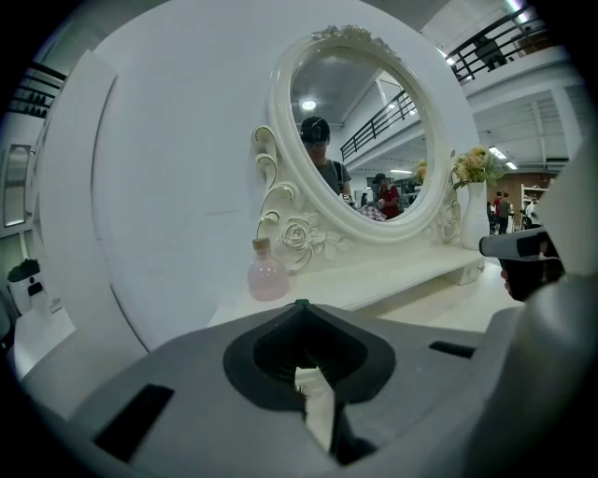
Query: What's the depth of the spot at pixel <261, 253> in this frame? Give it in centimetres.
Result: 23.4 cm
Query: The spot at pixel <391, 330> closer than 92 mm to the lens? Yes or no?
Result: Yes
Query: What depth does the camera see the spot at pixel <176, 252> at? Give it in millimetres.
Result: 307 mm
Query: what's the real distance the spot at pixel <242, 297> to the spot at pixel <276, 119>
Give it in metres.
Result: 0.357 m
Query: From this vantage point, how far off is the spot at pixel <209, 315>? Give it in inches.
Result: 13.5 in
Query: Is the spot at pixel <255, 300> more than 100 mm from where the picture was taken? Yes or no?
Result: Yes
